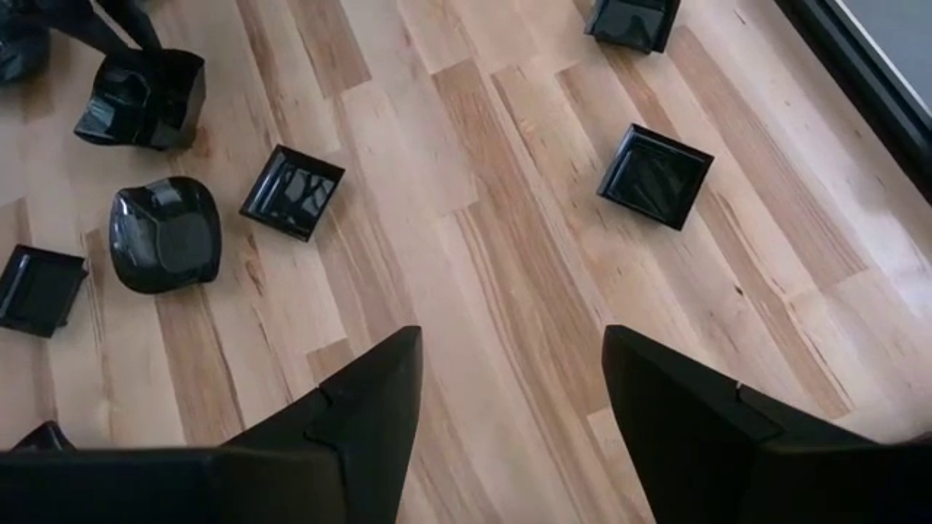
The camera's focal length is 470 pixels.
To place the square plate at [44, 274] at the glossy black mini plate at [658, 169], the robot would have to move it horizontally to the right in the image.
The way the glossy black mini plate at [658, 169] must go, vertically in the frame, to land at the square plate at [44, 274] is down.
